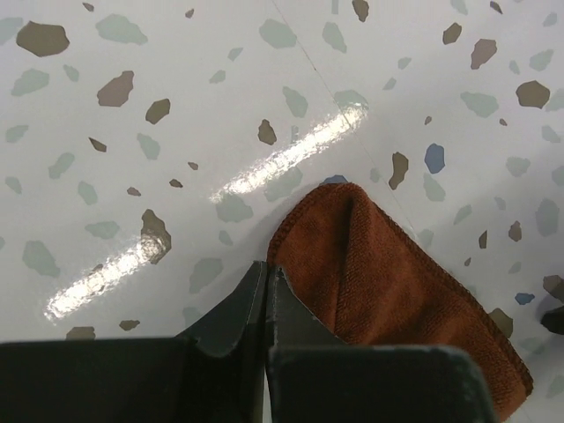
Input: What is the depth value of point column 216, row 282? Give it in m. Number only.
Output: 0.17
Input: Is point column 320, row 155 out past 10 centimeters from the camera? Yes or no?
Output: yes
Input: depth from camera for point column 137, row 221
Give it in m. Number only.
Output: 0.16
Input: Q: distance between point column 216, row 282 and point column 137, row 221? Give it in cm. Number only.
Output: 5
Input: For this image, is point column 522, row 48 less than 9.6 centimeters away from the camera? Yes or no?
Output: no
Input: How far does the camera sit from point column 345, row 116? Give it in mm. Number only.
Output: 175
